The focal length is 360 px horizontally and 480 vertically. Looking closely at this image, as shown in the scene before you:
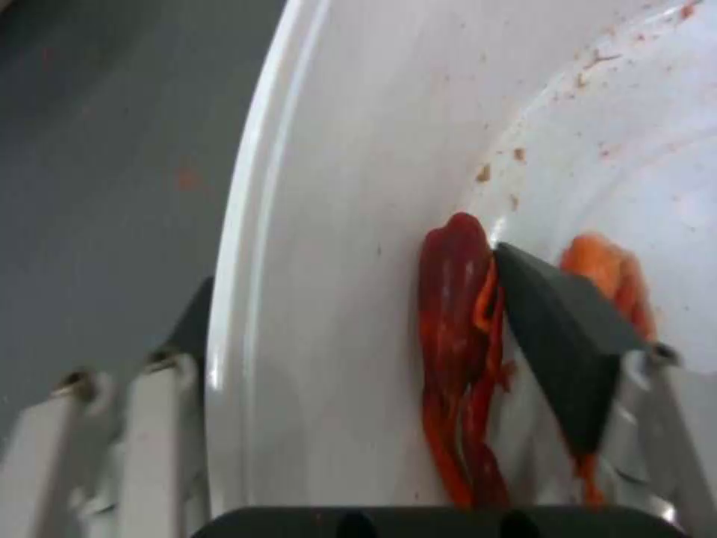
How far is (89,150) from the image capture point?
171mm

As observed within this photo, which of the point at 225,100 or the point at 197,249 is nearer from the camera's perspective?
the point at 197,249

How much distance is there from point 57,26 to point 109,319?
0.13 m

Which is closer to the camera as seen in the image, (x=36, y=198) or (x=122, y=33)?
(x=36, y=198)

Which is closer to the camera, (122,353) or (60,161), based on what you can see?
(122,353)

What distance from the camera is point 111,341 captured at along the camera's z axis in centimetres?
14.6

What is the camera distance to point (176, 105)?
180mm

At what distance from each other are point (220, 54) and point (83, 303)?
0.11 metres

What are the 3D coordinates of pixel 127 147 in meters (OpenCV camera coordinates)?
(-0.113, -0.043, 0.173)

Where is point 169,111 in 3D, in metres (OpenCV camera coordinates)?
(-0.096, -0.058, 0.179)

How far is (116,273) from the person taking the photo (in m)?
0.15

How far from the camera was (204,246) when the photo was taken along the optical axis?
0.522ft

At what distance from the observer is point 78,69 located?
0.605ft

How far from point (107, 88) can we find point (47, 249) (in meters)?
0.07

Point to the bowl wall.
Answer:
(335, 224)

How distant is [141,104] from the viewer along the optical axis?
0.590 ft

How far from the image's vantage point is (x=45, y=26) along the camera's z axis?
19.1 cm

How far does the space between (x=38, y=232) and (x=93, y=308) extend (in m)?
0.04
